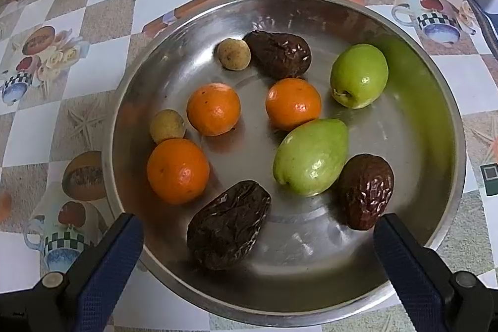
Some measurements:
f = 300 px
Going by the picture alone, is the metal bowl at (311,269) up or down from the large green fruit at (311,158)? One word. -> Down
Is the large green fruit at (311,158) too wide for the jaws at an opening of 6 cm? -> No
